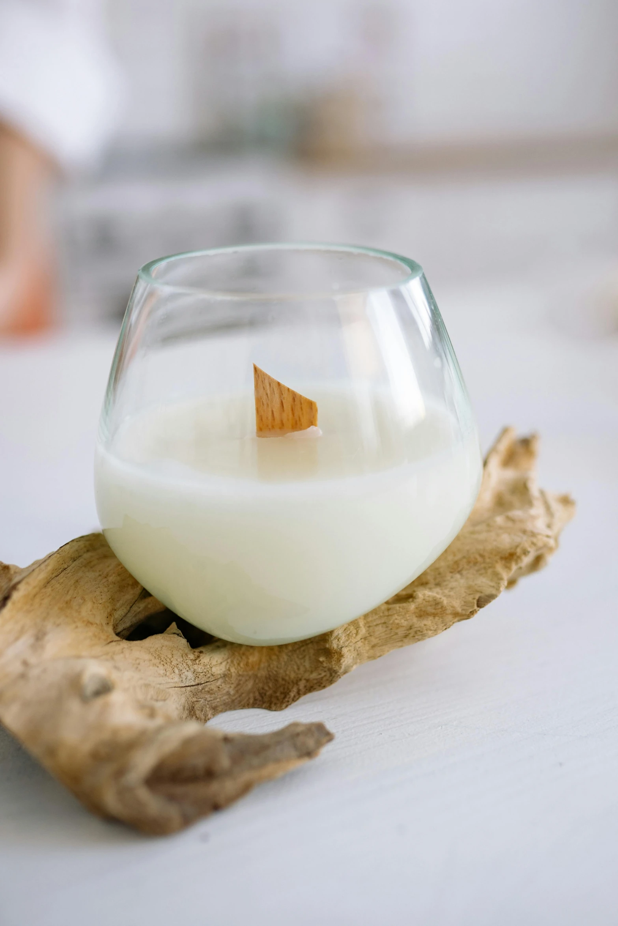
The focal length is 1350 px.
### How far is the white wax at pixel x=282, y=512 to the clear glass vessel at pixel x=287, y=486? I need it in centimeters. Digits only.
0.6

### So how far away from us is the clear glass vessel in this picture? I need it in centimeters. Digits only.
31.1

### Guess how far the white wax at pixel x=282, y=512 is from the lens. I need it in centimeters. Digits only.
31.0

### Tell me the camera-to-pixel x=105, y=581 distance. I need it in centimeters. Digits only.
34.7

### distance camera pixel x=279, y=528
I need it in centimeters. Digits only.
31.1

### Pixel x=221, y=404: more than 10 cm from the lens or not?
yes

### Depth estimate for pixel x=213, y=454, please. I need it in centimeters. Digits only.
31.9

